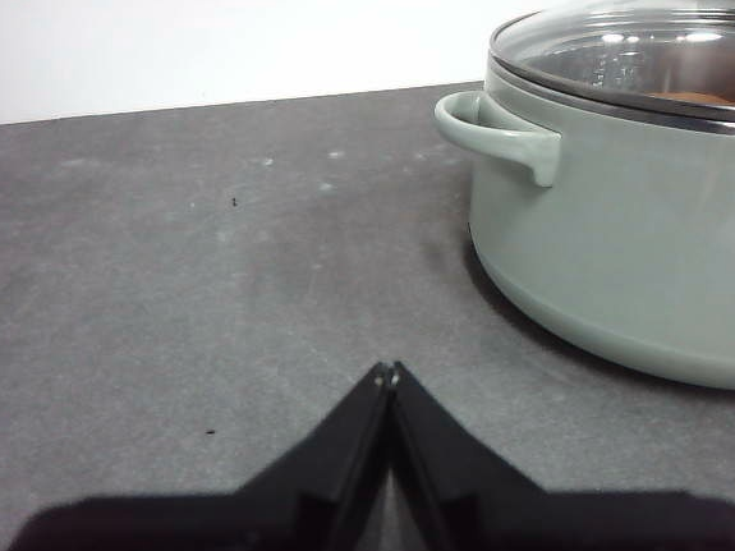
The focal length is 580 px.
Q: Depth to the spot at (161, 448), please. Report lengths in inches. Round it.
A: 11 in
Q: Which is nearer in depth, the spot at (136, 253) or the spot at (371, 47)?
A: the spot at (136, 253)
Q: Between the spot at (309, 297) and the spot at (136, 253), what's the distance in inches? Round it.
A: 6 in
Q: Report the depth difference of the spot at (309, 297) with respect to the spot at (206, 371). Report lengths in inches. Round it.
A: 2 in
Q: What's the length of the vector from the spot at (206, 371) to the spot at (522, 216) in inches? Round it.
A: 7 in
Q: How far away from the viewer does the spot at (522, 216) sit in inches? Round it.
A: 11 in
Q: Tell me how far it is between the spot at (371, 47) and the spot at (161, 448). Report lengths in inches. Round it.
A: 23 in
